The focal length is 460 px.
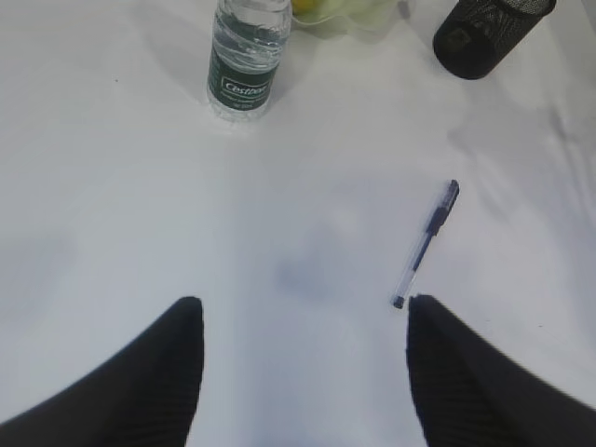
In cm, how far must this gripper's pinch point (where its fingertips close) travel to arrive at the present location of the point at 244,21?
27.0

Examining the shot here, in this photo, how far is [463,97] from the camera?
52.0cm

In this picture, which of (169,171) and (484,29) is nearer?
(169,171)

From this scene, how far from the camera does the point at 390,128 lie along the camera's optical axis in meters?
0.479

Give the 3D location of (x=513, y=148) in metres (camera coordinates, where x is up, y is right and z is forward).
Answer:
(0.066, 0.239, 0.511)

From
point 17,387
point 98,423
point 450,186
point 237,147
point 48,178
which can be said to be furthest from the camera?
point 450,186

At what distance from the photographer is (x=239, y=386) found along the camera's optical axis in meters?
0.358

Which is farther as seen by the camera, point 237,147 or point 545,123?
point 545,123

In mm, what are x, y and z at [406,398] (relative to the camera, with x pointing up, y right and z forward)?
(-159, 91, 388)

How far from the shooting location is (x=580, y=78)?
1.900ft

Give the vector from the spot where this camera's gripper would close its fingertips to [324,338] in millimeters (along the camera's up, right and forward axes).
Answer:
(-78, 20, 266)

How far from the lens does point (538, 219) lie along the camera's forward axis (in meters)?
0.486

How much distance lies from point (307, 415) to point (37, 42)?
0.398 meters

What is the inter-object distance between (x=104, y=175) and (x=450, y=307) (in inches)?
12.95

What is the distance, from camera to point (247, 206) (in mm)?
410

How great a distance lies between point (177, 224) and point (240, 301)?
0.276ft

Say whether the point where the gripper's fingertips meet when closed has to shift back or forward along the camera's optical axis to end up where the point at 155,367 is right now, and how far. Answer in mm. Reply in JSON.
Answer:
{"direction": "back", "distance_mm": 35}

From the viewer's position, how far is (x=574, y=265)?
1.563 ft

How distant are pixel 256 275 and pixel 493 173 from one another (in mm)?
280

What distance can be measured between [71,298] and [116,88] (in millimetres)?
189

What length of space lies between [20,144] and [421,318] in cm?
38.4

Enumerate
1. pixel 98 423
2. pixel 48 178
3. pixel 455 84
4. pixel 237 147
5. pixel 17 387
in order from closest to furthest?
pixel 98 423, pixel 17 387, pixel 48 178, pixel 237 147, pixel 455 84

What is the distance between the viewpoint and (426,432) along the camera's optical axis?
0.346 feet

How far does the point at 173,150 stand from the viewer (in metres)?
0.411

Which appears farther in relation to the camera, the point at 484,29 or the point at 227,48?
the point at 484,29

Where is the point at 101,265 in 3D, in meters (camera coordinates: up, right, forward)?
(-0.045, -0.155, 0.363)

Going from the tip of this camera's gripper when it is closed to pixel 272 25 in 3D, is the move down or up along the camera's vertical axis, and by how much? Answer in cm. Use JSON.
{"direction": "up", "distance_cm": 16.5}
